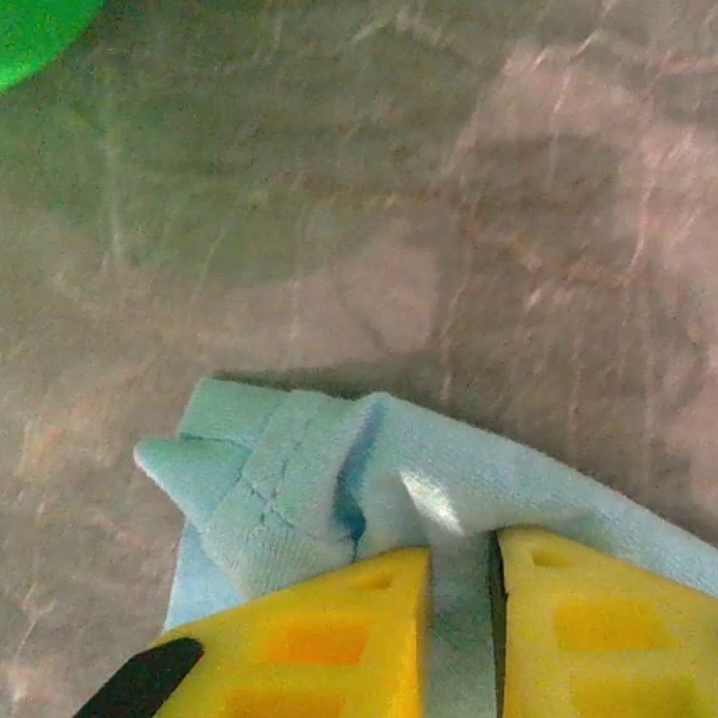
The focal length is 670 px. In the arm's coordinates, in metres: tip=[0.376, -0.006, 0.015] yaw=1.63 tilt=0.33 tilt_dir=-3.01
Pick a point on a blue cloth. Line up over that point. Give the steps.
Blue cloth: at (294, 486)
Spot straight below the gripper: (460, 560)
Gap right in the picture ≈ -0.022 m
Gap up in the picture ≈ 0.011 m
Picture right, in the arm's axes = (cos(yaw), sin(yaw)) = (cos(1.63), sin(1.63)) = (-0.059, 0.998)
Picture up, in the arm's axes = (-sin(yaw), cos(yaw)) = (-0.998, -0.059)
Move = gap right * picture right + gap up * picture up = -0.022 * (-0.059, 0.998) + 0.011 * (-0.998, -0.059) = (-0.010, -0.023) m
Target = tip + move = (0.376, -0.006) + (-0.010, -0.023) = (0.366, -0.029) m
Length of the move = sqrt((-0.010)^2 + (-0.023)^2) = 0.025 m
Already lined up (within 0.02 m)? 0.025 >= 0.02, so no
